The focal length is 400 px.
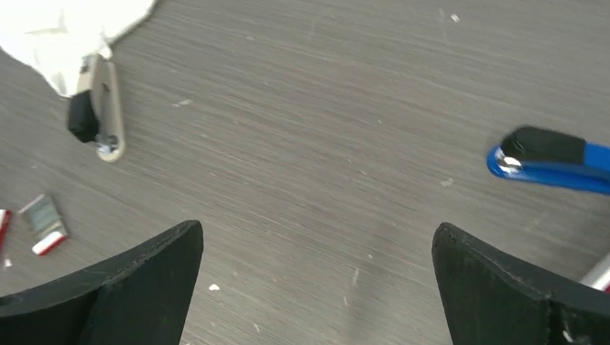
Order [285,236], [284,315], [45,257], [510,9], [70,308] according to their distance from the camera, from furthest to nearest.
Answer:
[45,257] → [510,9] → [285,236] → [284,315] → [70,308]

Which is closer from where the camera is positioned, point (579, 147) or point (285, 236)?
point (579, 147)

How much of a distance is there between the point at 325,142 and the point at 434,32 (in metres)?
0.189

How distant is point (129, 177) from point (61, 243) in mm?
113

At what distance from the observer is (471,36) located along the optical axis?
0.459 metres

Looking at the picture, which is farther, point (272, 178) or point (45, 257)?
point (45, 257)

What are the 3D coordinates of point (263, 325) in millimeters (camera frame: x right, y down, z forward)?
(-42, 156, 402)

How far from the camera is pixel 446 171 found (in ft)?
1.351

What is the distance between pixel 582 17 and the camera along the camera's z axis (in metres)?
0.435

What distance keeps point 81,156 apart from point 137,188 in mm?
105

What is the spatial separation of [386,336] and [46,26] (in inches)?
23.13

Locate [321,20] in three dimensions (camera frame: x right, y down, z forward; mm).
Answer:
(23, -196, 515)

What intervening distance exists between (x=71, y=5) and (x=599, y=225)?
704mm

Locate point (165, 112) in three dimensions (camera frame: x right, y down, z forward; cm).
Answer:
(-18.0, -7.8, 52.2)

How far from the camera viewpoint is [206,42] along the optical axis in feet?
1.795

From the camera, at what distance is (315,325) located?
390 millimetres

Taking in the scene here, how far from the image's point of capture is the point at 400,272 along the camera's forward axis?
1.274 ft

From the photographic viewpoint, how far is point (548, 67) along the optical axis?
1.393ft

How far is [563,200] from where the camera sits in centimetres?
37.5

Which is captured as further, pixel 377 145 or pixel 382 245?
pixel 377 145

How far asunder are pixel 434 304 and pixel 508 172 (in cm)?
15.2

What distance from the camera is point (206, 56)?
538mm

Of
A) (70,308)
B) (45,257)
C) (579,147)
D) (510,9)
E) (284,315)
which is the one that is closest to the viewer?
(70,308)
